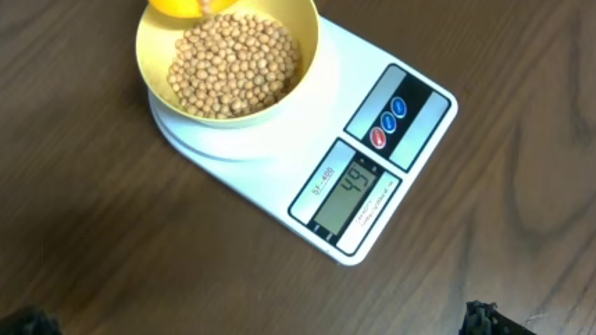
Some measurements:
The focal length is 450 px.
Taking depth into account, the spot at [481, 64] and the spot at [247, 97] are 19 cm apart.
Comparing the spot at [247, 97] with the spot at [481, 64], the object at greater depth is the spot at [481, 64].
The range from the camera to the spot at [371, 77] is 34 cm.
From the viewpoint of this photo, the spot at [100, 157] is 35 cm away.
